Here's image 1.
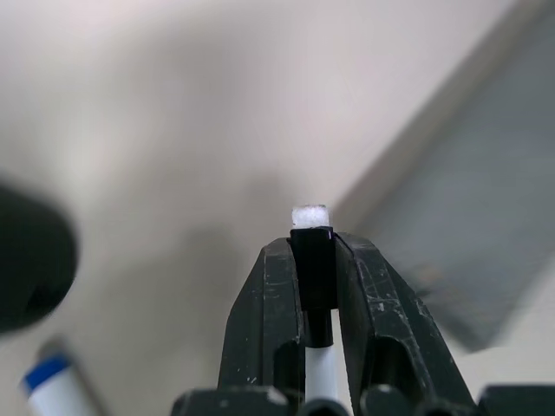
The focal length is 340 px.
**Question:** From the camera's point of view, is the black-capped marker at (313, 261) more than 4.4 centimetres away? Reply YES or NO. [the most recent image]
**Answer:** YES

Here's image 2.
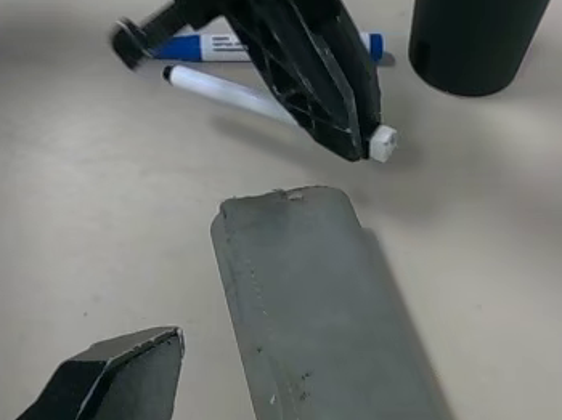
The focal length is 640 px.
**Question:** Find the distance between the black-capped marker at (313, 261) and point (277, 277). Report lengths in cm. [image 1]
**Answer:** roughly 2 centimetres

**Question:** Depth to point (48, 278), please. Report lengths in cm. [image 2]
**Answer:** Its depth is about 26 centimetres.

